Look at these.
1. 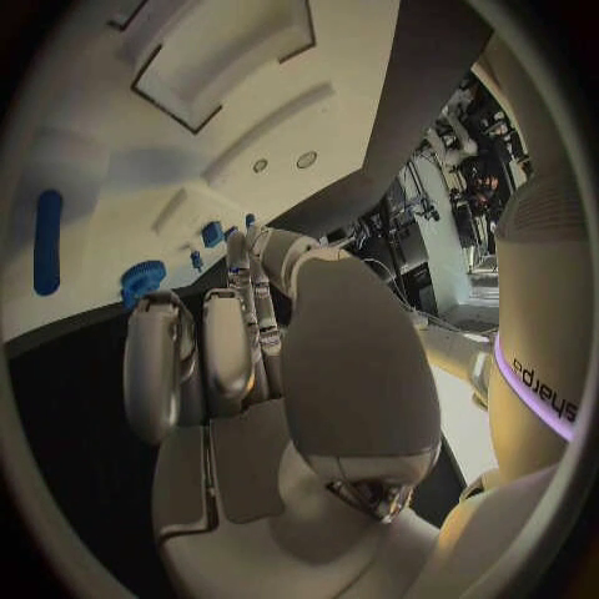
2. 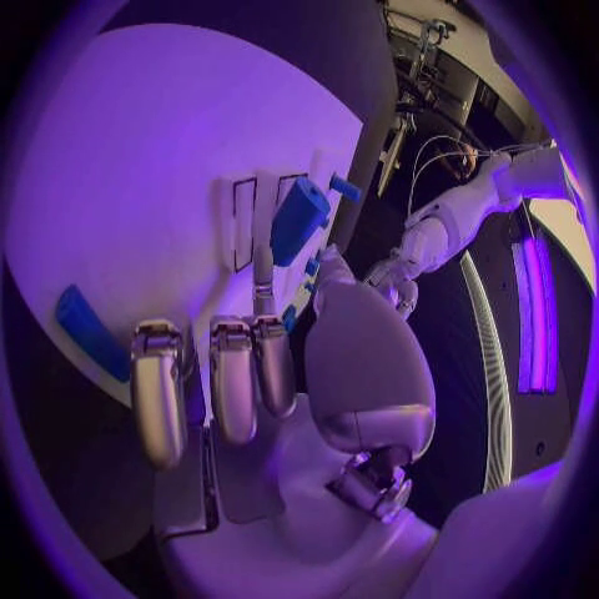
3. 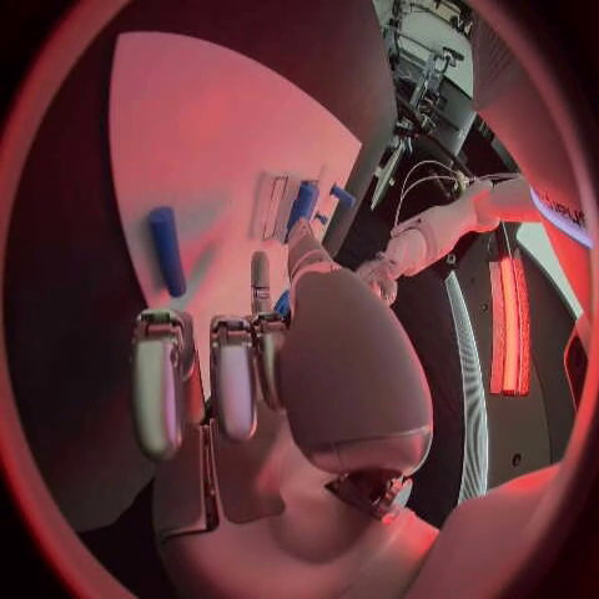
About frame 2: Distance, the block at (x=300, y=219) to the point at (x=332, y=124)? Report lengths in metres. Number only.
0.120
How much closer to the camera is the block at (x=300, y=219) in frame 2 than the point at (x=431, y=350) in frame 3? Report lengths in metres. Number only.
1.446
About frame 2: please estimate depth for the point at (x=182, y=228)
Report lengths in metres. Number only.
0.077
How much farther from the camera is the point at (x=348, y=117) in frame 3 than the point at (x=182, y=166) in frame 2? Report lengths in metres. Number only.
0.124
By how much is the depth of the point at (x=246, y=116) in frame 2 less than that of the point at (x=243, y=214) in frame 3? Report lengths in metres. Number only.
0.062
